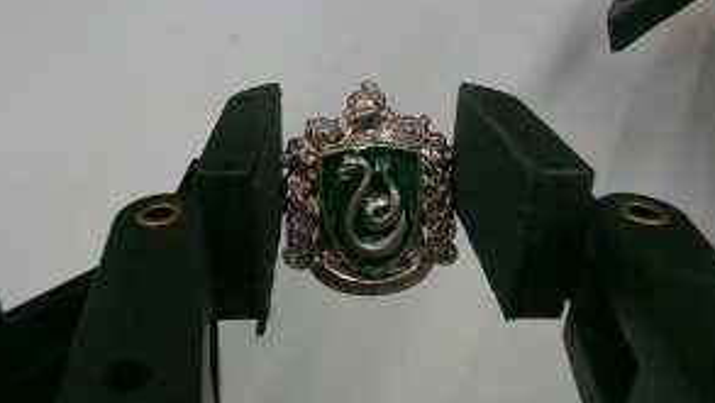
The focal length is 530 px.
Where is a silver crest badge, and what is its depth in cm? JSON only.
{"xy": [369, 221], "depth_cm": 8.9}
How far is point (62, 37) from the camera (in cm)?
30.7
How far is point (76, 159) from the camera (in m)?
0.260
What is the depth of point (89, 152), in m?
0.262
